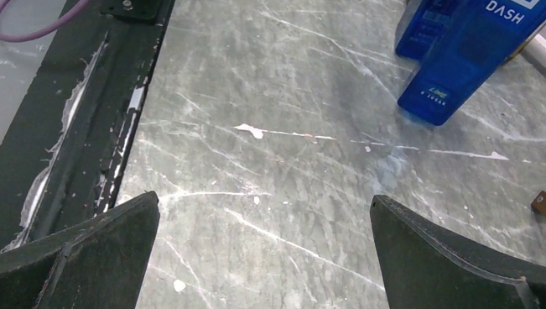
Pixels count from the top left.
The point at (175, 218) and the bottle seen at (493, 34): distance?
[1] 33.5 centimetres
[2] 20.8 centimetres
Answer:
1
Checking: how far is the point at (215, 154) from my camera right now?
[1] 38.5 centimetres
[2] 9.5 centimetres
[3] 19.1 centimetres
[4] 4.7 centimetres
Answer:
1
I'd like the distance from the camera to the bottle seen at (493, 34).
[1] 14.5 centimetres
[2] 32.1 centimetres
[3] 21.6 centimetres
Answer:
2
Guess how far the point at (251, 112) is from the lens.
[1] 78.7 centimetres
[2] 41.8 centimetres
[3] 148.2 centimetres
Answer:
2
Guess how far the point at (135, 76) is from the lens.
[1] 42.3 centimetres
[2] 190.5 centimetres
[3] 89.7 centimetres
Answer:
1
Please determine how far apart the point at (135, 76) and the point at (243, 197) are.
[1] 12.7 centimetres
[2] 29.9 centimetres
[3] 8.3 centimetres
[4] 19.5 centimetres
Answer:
4
